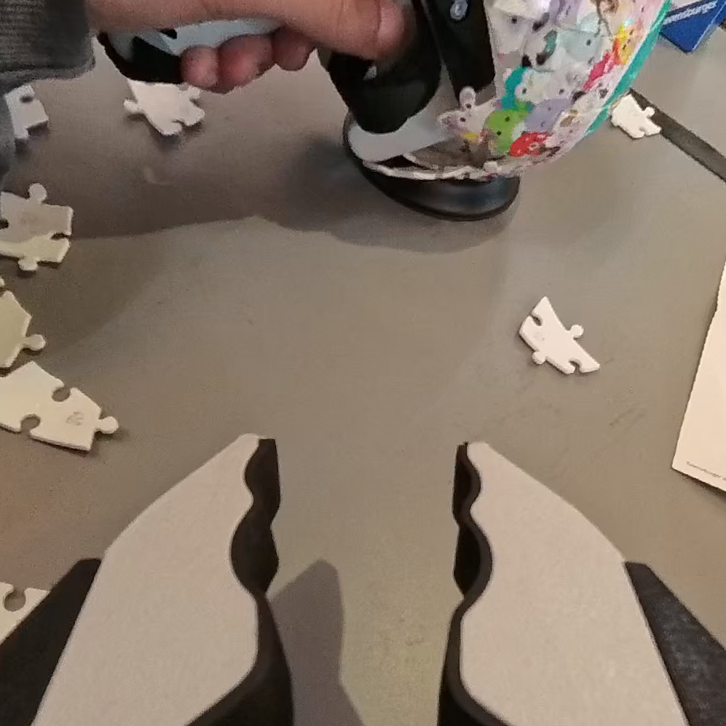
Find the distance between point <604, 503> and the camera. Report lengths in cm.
Approximately 22.1 cm.
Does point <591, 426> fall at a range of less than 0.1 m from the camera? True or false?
False.
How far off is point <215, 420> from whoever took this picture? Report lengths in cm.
Approximately 20.2 cm.
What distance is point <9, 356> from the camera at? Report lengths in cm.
Approximately 19.7 cm.
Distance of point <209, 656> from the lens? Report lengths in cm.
Approximately 6.9 cm.
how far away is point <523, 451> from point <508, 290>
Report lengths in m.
Approximately 0.083 m.
